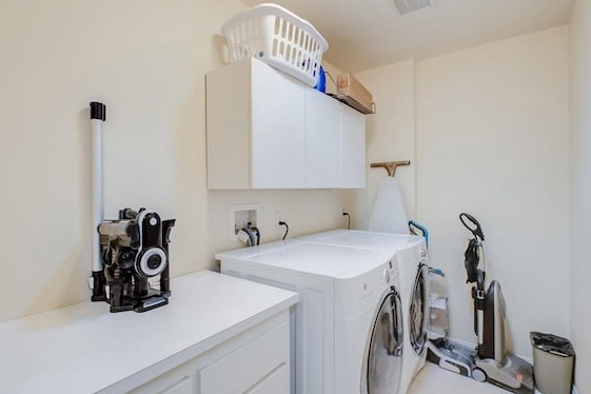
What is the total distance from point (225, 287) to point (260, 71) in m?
1.02

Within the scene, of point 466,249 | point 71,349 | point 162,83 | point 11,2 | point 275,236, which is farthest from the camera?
point 466,249

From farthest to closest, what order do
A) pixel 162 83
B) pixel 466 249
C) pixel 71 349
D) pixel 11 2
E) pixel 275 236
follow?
pixel 466 249 > pixel 275 236 > pixel 162 83 > pixel 11 2 > pixel 71 349

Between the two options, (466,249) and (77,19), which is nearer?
(77,19)

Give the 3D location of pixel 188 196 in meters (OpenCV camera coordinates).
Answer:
(-0.55, 0.00, 1.47)

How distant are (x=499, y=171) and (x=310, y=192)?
147 cm

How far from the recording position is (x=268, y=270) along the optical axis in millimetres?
1311

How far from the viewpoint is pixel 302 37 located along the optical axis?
1580 millimetres

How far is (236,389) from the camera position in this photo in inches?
34.8

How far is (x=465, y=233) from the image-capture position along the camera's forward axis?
247cm

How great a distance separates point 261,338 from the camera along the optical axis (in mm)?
983

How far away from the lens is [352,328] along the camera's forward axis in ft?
3.66

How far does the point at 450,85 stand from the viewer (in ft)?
8.28

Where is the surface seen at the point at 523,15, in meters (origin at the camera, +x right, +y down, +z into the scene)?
(1.49, -1.19, 2.00)

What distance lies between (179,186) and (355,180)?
140 cm

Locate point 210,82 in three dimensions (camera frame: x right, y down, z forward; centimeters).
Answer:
(-45, -60, 152)

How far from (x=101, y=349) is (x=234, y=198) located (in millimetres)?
1086

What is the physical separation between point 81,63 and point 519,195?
2807 mm

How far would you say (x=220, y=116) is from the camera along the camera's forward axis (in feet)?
4.85

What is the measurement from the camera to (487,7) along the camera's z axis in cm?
192

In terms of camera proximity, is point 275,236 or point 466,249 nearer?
point 275,236

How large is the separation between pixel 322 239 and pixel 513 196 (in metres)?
1.50

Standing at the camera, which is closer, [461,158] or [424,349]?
[424,349]
